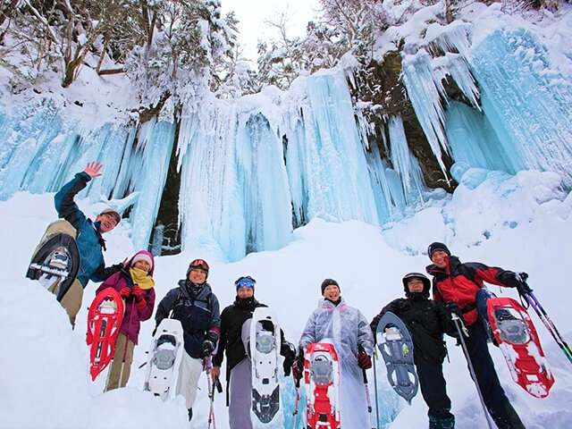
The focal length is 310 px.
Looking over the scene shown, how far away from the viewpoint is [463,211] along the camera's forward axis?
23.2 ft

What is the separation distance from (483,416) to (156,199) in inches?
276

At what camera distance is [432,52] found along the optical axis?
23.4 feet

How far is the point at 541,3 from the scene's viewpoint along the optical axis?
664cm

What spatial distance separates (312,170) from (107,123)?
5.14 metres

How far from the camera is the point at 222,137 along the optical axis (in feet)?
26.9

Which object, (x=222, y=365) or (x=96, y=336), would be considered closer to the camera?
(x=96, y=336)

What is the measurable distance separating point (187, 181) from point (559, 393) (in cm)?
738

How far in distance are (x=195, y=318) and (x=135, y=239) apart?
502 cm

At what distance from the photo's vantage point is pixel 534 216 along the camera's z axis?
214 inches

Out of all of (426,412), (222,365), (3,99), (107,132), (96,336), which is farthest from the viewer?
(107,132)

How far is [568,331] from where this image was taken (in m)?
3.15

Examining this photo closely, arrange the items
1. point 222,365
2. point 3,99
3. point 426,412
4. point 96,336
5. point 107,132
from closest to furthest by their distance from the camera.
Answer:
point 96,336, point 426,412, point 222,365, point 3,99, point 107,132

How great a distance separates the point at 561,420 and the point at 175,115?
8.60m

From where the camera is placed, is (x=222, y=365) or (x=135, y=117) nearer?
(x=222, y=365)

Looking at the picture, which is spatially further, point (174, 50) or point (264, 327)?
point (174, 50)

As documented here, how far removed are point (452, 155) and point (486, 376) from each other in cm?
671

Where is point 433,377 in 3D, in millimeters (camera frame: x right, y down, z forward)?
(1092, 1204, 2307)

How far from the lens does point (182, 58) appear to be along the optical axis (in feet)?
25.7

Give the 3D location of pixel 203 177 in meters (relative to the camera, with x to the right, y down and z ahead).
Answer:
(-2.06, -0.92, 7.78)

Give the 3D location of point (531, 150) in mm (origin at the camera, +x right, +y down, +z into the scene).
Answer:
(4545, -1184, 5789)

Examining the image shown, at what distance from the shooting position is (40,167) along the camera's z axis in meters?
6.51

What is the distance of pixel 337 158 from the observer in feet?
24.8
